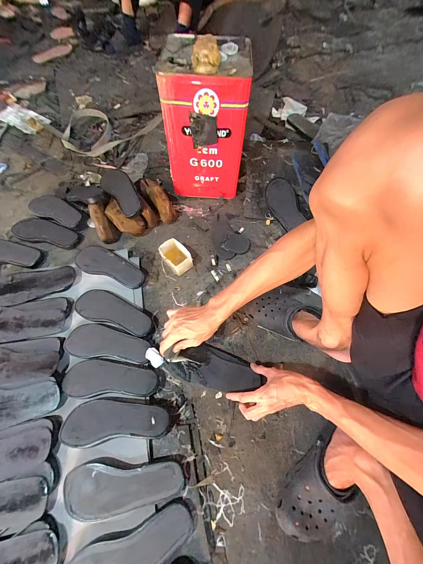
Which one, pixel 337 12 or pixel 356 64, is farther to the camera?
pixel 337 12

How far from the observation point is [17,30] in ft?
5.338

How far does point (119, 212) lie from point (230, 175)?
0.388 m

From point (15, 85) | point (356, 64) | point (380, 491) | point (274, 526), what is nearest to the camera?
point (380, 491)

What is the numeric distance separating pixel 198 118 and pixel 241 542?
97.7 cm

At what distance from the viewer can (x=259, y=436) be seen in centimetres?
48.2

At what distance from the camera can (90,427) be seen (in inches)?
18.07

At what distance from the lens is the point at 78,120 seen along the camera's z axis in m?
1.118

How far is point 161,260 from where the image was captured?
735mm

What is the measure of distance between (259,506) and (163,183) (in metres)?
1.017

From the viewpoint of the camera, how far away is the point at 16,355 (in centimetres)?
55.9

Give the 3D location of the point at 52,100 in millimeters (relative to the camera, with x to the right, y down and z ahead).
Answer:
(-801, -903, 1214)

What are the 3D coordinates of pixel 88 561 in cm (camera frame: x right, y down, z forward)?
(-21.3, 48.5, 35.0)

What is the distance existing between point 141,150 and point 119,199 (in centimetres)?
37.6

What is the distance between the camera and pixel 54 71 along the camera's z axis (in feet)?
4.411

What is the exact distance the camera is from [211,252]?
745mm

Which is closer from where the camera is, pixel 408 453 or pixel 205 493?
pixel 408 453

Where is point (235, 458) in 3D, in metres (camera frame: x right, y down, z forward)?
(0.053, 0.388, 0.459)

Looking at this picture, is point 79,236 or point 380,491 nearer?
point 380,491

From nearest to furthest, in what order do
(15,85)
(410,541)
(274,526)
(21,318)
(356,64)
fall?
(410,541)
(274,526)
(21,318)
(356,64)
(15,85)

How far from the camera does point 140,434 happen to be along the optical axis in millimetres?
451

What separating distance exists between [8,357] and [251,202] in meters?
0.844

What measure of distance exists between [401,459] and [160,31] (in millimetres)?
2108
